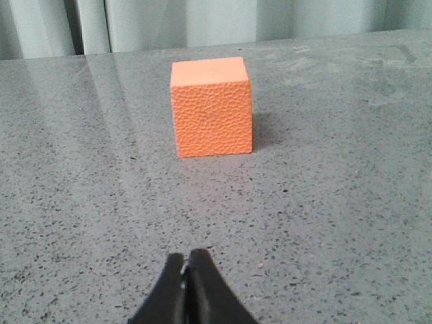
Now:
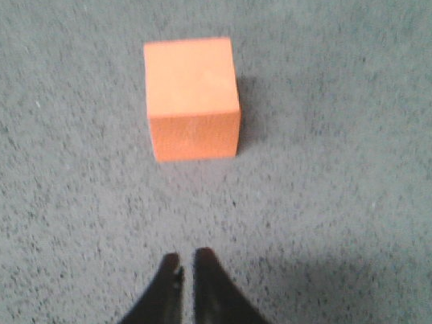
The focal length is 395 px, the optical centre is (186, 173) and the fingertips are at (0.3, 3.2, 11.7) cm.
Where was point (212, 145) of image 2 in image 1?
[229, 134]
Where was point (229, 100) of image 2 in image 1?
[241, 76]
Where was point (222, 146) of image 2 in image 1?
[238, 136]
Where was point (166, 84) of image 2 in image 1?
[188, 74]
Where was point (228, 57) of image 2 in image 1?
[241, 62]
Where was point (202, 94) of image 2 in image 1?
[218, 75]
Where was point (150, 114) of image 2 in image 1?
[173, 86]
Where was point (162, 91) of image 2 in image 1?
[185, 76]
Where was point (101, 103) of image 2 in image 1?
[135, 130]
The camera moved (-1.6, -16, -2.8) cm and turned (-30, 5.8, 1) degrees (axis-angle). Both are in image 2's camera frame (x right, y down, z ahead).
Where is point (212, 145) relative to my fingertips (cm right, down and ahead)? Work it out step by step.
Match in image 1: (229, 134)
Lens distortion: small
With the camera's turn undone = (229, 134) rotated by (30, -5.8, -1) degrees = (190, -110)
Disparity in y = -110 - 145 = -255 px
Pixels from centre = -110 - 173 = -283 px
Depth = (focal length * move down - pixels from centre * move ahead) / disparity = (395 * (-16) - (-283) * (-2.8)) / (-255) = (-6320 - 792.4) / (-255) = -7112.4 / (-255) = 27.9 cm
Right of the camera = (x - centre x) * depth / focal length = (212 - 186) * 27.9 / 395 = 1.8 cm
Down from the camera = (y - centre y) * depth / focal length = (145 - 173) * 27.9 / 395 = -2.0 cm
From the fingertips = (right, down, depth) - fingertips = (1.8, -2.0, 27.9) - (0.3, 3.2, 11.7) = (1.5, -5.2, 16.2) cm
Is that point where the fingertips would close? no
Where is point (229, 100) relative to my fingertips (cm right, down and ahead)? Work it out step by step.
Match in image 1: (241, 76)
Lens distortion: small
With the camera's turn undone = (241, 76) rotated by (30, -5.8, -1) degrees = (207, -204)
Disparity in y = -204 - 100 = -304 px
Pixels from centre = -204 - 173 = -377 px
Depth = (focal length * move down - pixels from centre * move ahead) / disparity = (395 * (-16) - (-377) * (-2.8)) / (-304) = (-6320 - 1055.6) / (-304) = -7375.6 / (-304) = 24.3 cm
Right of the camera = (x - centre x) * depth / focal length = (229 - 186) * 24.3 / 395 = 2.6 cm
Down from the camera = (y - centre y) * depth / focal length = (100 - 173) * 24.3 / 395 = -4.5 cm
From the fingertips = (right, down, depth) - fingertips = (2.6, -4.5, 24.3) - (0.3, 3.2, 11.7) = (2.3, -7.7, 12.6) cm
Is that point where the fingertips would close? no
